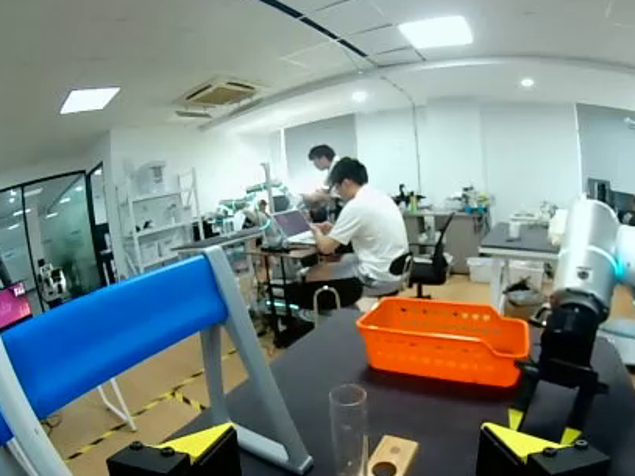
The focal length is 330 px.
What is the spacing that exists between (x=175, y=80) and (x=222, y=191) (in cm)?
269.4

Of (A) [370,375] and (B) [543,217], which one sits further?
(B) [543,217]

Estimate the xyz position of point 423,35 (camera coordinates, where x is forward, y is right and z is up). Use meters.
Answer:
(2.612, 0.905, 1.990)

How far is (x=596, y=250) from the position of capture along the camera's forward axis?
0.34 m

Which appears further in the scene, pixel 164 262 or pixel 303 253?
pixel 164 262

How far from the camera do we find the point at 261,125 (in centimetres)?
596.4

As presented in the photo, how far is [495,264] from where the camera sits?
170.9 cm

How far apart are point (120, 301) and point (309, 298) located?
1.14 metres

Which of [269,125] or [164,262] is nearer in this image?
[164,262]

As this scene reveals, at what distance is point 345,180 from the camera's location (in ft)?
6.92

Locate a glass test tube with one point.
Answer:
(351, 456)

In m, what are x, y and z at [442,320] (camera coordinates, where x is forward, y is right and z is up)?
(0.600, 0.244, -0.157)

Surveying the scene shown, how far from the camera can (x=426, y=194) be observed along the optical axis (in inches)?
201.44

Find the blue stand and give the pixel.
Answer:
(108, 330)

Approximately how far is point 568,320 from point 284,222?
2284mm

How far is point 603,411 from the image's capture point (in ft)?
0.98

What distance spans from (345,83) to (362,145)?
75.16 inches

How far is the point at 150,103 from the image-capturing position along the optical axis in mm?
3688

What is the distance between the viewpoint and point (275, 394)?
33.0 cm
